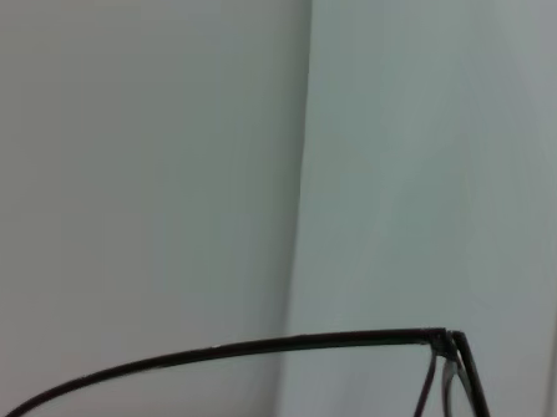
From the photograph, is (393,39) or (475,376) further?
(393,39)

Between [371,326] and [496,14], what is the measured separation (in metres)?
0.305

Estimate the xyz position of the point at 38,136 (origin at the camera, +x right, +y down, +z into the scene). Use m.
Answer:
(-0.229, -0.069, 0.733)

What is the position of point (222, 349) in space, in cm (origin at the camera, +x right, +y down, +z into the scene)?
(-6.3, 15.9, 86.1)

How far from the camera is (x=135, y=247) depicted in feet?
2.608

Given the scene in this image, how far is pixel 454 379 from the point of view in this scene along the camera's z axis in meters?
0.598

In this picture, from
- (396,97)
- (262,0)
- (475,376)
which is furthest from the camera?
(262,0)

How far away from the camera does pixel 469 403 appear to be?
581mm

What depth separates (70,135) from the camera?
747mm

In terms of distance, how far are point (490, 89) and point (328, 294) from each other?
0.302 m

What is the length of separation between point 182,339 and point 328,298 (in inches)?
6.71

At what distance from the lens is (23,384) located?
2.500 feet

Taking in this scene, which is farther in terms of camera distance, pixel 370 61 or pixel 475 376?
pixel 370 61

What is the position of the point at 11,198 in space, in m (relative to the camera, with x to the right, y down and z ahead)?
(-0.252, -0.010, 0.731)

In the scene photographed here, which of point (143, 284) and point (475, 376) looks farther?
point (143, 284)

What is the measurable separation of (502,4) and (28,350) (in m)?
0.544

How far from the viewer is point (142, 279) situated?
2.639 feet

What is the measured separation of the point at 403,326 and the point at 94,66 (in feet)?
1.275

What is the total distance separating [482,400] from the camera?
1.856 ft

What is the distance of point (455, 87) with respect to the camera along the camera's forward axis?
24.51 inches

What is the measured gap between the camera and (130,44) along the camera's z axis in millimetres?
762

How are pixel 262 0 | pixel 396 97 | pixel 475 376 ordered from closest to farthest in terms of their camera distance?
pixel 475 376, pixel 396 97, pixel 262 0

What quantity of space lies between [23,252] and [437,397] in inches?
16.22
